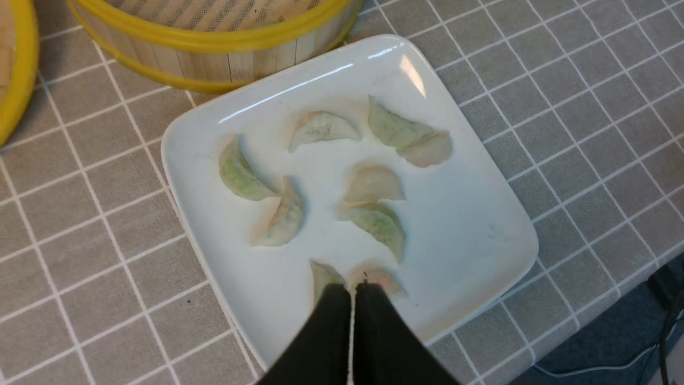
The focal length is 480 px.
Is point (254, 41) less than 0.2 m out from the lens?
No
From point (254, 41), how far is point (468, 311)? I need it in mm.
It comes to 253 mm.
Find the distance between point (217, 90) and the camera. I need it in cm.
Somewhere near 39.5 cm.
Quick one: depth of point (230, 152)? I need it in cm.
It's about 35.8 cm away.
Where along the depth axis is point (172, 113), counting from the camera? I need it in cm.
Somewhere near 39.2 cm.
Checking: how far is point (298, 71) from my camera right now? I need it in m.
I'd say 0.399 m.
